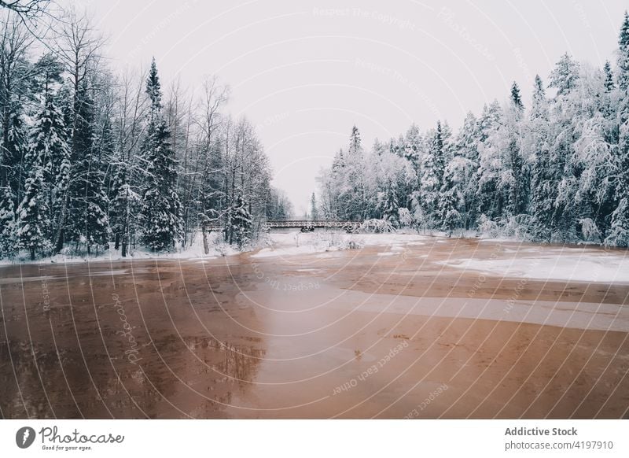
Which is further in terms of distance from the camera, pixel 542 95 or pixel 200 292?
pixel 542 95

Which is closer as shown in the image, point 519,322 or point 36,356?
point 36,356

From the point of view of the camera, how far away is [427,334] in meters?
7.44

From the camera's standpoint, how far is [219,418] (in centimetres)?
418

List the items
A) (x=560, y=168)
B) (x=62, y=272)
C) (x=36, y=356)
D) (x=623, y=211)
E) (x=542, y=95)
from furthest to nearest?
(x=542, y=95) > (x=560, y=168) > (x=623, y=211) > (x=62, y=272) > (x=36, y=356)

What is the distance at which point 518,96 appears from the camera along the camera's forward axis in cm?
4950

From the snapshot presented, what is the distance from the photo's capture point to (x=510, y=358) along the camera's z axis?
592 centimetres

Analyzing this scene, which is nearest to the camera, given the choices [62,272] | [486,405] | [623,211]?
[486,405]

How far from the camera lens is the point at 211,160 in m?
36.3

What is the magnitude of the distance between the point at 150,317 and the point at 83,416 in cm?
514

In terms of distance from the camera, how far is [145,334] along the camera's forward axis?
7.58m

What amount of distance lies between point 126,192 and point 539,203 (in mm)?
36948

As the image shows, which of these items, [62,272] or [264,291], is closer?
[264,291]

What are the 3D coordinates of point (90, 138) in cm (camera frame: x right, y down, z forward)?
(-1673, -673, 2502)

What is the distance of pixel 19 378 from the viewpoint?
17.0ft

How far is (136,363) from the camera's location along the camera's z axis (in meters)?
5.82

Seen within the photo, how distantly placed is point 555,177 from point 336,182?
3262 cm

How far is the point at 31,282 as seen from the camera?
14188 millimetres

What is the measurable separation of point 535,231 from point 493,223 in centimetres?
788

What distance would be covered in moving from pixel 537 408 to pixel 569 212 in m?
33.5

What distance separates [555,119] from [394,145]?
34208mm

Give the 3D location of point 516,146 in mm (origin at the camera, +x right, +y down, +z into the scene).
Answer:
(23245, -9470, 38562)

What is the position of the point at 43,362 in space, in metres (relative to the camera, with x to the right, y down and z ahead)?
(-4.72, 2.32, 5.83)
